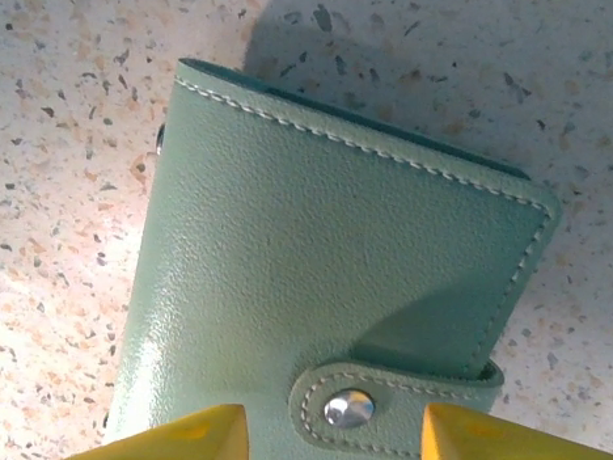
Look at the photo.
Can you tell how far the card holder near <325, 261> is from the camera?
9.5 centimeters
Measure how far the spot at <278, 85> and the card holder near <325, 261> are from each other.
3.8 centimeters
Depth reading at the spot at <97, 60>?
11.0 centimeters
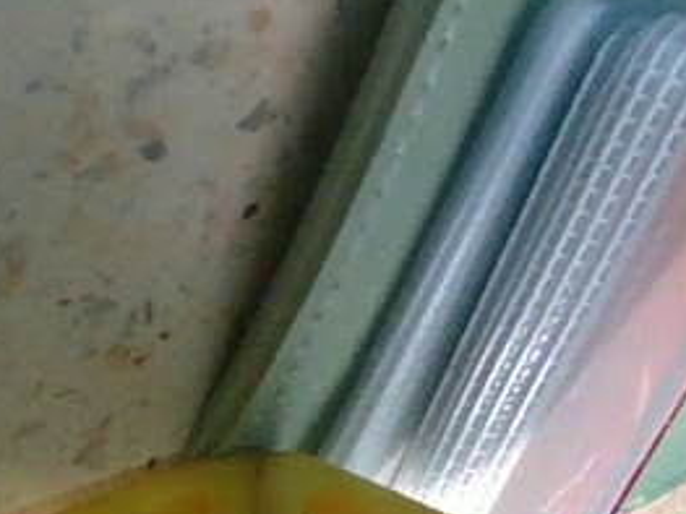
Can you tell how far the sage-green cover near <447, 136> is from the camera?
8.2 centimeters
Measure how far the spot at <669, 113> and the spot at <66, 363> are from each other.
5.3 centimeters
Depth reading at the spot at <66, 363>?
7.2 centimeters
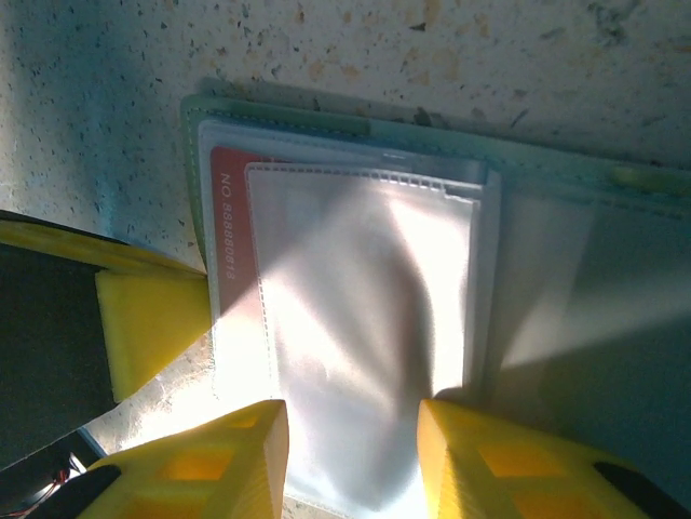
Can you tell how far the red card near <229, 249> is from the camera?
11.2 centimeters
Measure how far the spot at <213, 104> and the spot at <289, 250> are from each other.
4.8 centimeters
Depth reading at the spot at <213, 104>?
11.3 centimeters
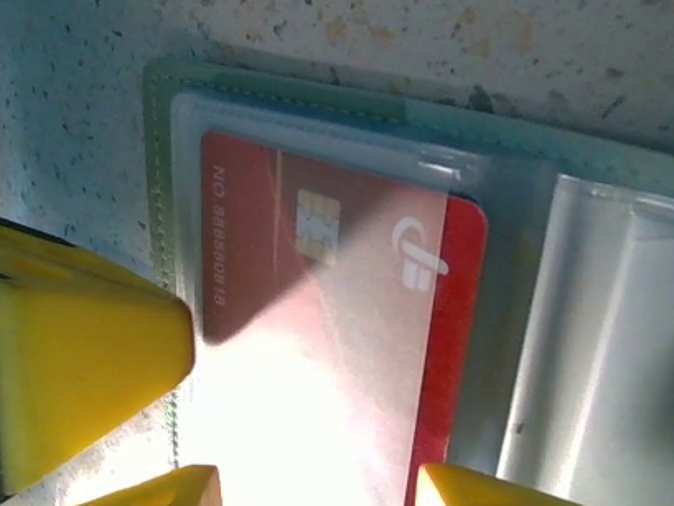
Can you tell how far the red card near <341, 284> is from the camera?
10.0 centimeters
Measure how far the red card near <341, 284> and the spot at <572, 350> are from each other.
3.4 centimeters
Depth reading at the spot at <203, 333>?
13.0 centimeters
